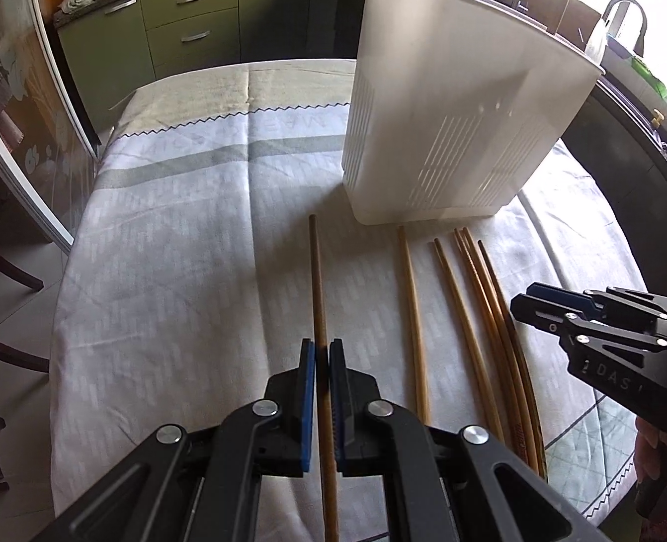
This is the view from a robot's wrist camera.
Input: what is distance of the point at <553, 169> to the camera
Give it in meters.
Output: around 0.293 meters
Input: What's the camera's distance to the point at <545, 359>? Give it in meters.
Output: around 0.177 meters
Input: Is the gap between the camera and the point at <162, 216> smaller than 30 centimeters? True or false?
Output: true
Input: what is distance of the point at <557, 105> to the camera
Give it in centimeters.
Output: around 12.1 centimeters
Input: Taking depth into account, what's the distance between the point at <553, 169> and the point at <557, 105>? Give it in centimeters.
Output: around 22.7 centimeters
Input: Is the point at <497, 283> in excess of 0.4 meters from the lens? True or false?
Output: false
